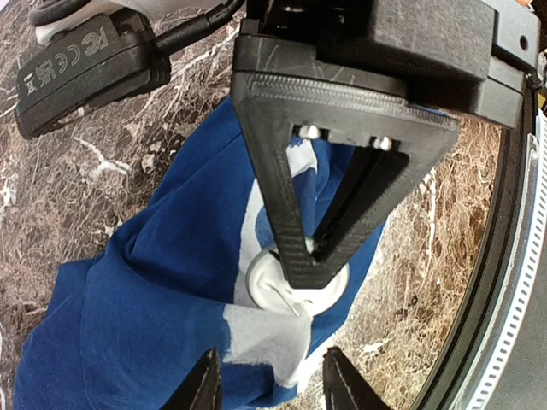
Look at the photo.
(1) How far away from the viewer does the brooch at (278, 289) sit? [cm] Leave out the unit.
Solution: 11
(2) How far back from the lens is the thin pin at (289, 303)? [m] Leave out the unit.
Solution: 0.12
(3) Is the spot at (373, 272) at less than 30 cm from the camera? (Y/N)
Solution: Y
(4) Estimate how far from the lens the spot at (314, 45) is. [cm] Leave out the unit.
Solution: 6
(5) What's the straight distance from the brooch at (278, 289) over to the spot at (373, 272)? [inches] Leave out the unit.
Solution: 6
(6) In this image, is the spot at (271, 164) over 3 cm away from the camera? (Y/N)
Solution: Y
